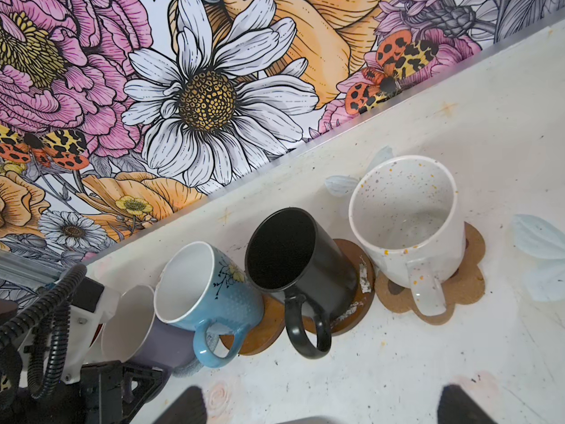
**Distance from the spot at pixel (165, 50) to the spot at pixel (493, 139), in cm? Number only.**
43.1

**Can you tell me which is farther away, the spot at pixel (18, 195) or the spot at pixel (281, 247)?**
spot at pixel (18, 195)

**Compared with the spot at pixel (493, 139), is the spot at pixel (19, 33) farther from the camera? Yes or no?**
yes

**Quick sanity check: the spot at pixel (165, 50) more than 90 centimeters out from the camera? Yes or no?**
no

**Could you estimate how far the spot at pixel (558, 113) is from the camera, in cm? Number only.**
29.9

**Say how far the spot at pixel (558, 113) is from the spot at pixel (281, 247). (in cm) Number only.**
33.3

